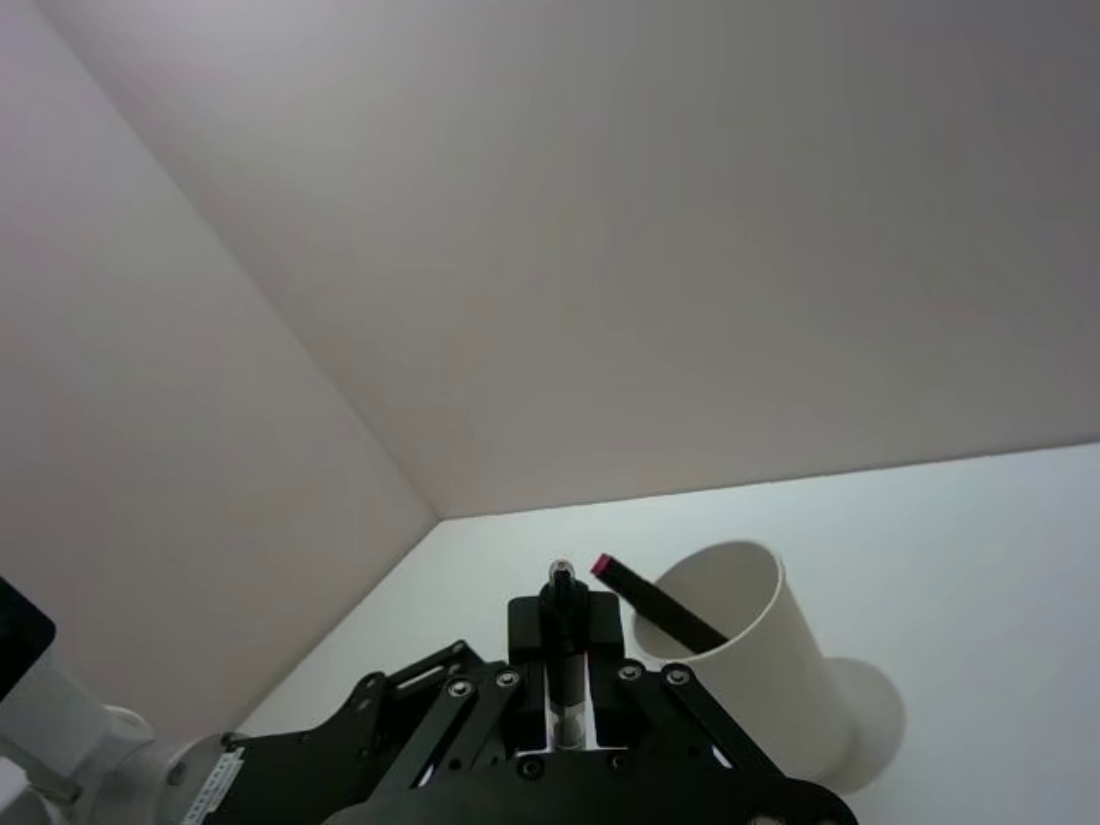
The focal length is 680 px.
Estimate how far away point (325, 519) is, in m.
0.96
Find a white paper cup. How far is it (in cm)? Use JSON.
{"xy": [769, 678], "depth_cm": 32.1}
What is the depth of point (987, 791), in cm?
30.9
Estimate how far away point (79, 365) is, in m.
0.80
